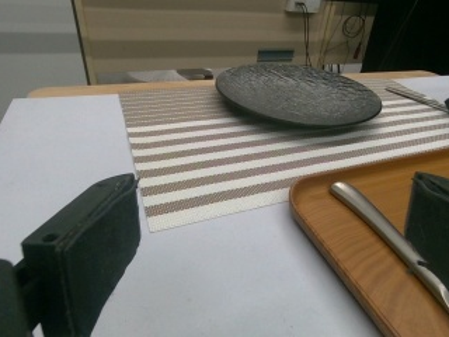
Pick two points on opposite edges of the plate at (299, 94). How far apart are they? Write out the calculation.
True size ≈ 19.7 cm
Edge pixels: (216, 80), (379, 109)
Apparent size = sqrt((379 - 216)^2 + (109 - 80)^2) = 166 px
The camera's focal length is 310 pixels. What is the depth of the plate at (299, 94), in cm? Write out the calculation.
Depth = focal length * true size / apparent size = 310 * 19.7 / 166 = 36.8 cm
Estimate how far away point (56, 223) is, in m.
0.07
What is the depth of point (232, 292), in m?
0.17
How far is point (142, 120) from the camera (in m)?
0.33
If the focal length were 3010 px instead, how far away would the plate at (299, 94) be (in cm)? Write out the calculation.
Depth = focal length * true size / apparent size = 3010 * 19.7 / 166 = 357.2 cm
